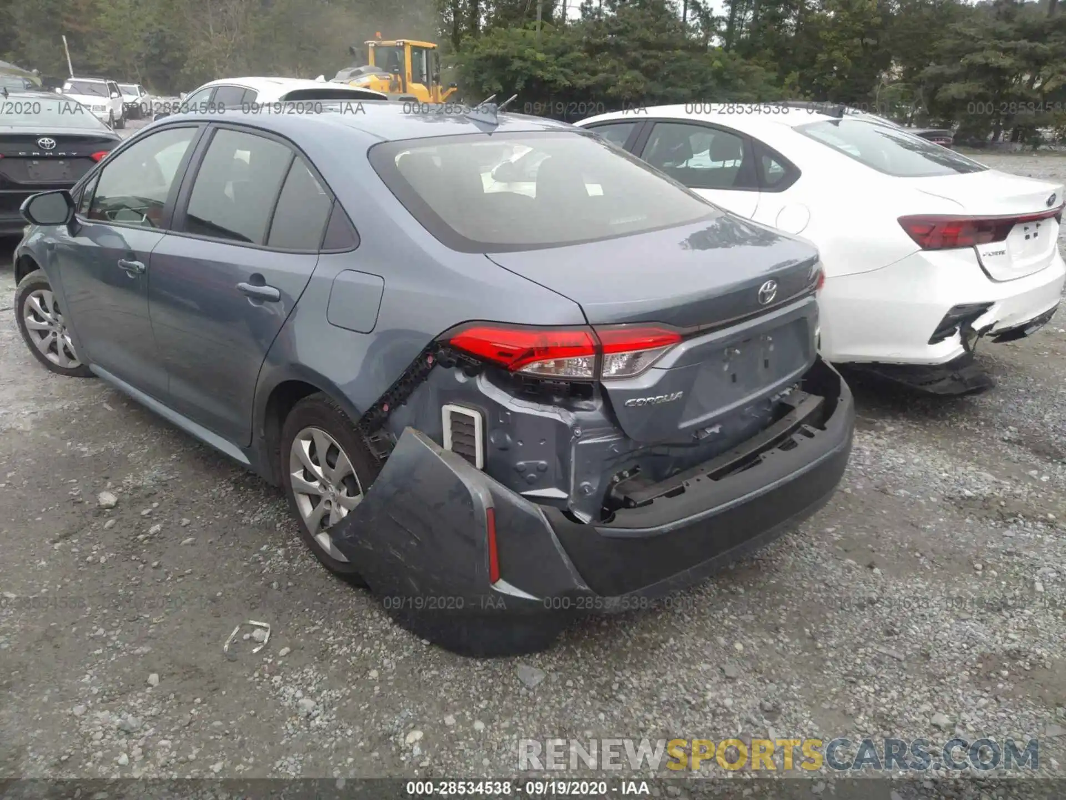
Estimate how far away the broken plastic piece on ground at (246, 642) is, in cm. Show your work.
Edge pixels: (224, 642), (269, 642)
Actual size ~ 15.0 cm
Apparent size = 269 - 224 = 45 px
Focal length ~ 770 px
Distance = focal length * actual size / apparent size = 770 * 15.0 / 45 = 256.7 cm
